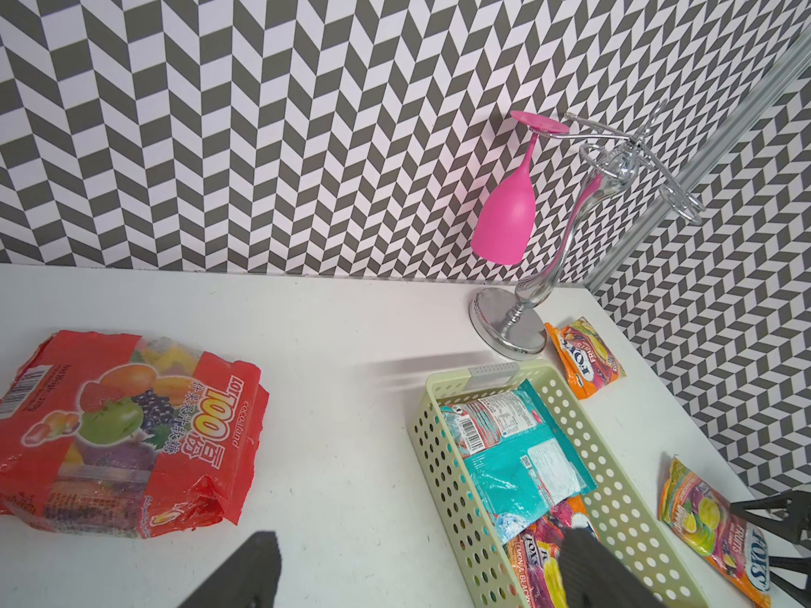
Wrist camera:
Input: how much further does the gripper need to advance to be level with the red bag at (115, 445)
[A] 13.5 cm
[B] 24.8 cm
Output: A
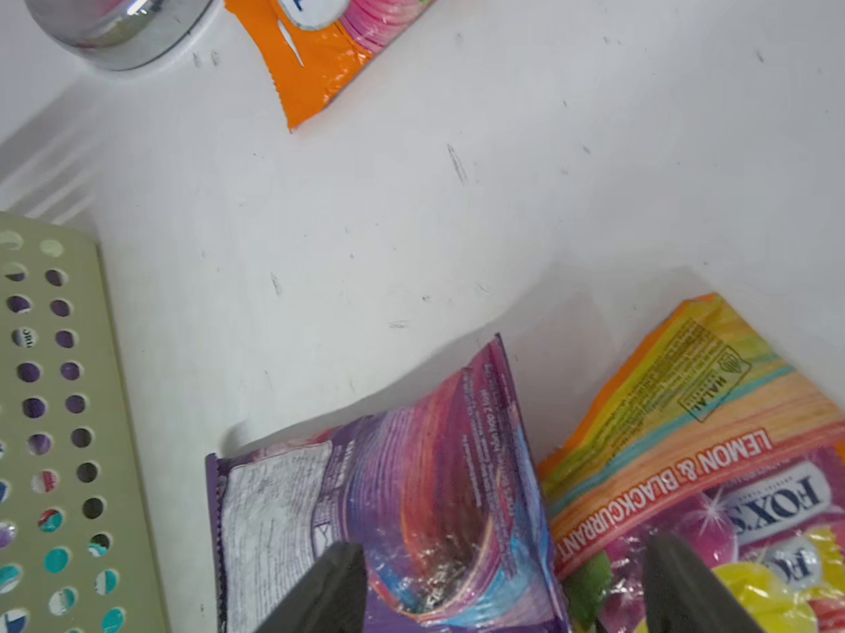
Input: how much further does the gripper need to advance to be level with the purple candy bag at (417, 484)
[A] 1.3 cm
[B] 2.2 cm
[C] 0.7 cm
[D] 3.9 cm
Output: D
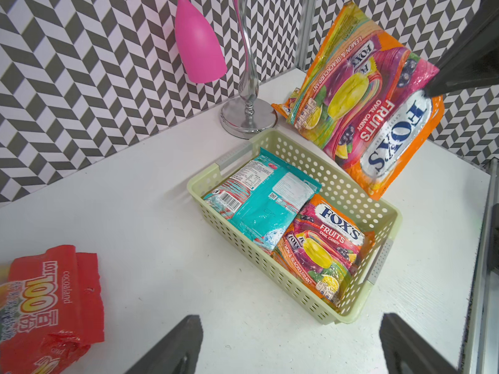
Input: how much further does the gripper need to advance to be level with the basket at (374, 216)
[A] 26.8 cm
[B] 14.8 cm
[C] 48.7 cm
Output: A
